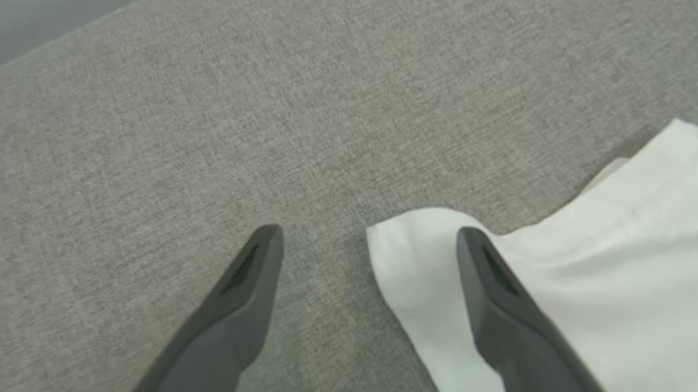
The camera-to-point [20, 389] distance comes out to 4.6 in.
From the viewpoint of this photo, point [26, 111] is 5.9 in away.
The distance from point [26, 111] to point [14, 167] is 0.9 in.
